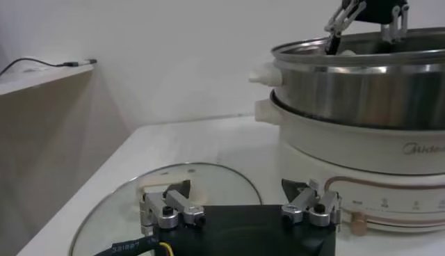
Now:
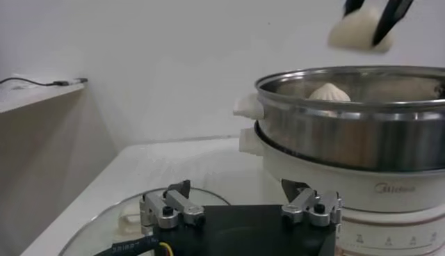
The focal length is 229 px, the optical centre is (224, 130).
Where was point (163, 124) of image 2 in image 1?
[173, 104]
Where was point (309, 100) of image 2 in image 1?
[330, 56]
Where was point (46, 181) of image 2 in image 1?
[63, 164]
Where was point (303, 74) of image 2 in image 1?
[321, 43]
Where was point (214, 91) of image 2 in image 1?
[224, 68]
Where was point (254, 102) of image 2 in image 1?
[271, 68]
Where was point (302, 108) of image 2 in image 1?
[322, 67]
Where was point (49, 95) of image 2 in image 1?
[60, 76]
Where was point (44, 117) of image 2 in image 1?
[57, 101]
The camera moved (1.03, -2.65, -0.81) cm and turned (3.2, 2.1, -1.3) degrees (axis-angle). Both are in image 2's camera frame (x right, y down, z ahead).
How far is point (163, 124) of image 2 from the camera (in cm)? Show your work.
Match in image 1: (173, 104)
Lens distortion: small
Corrected for the turn = (173, 104) rotated by (-3.2, -2.1, 1.3) degrees = (165, 115)
Shift in y = 115 - 124 = -9 px, too small to triangulate
Depth: about 71.8 cm
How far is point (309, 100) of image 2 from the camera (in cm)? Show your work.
Match in image 1: (330, 56)
Lens distortion: small
Corrected for the turn = (330, 56) rotated by (-3.2, -2.1, 1.3) degrees = (320, 73)
Shift in y = 73 - 100 = -27 px
Pixels from centre = 73 - 130 = -57 px
Depth = (focal length * move down - pixels from centre * move ahead) / shift = (229 * (-2.65) - (-57) * (-0.81)) / (-27) = (-606.85 - 46.17) / (-27) = -653.02 / (-27) = 24.2 cm
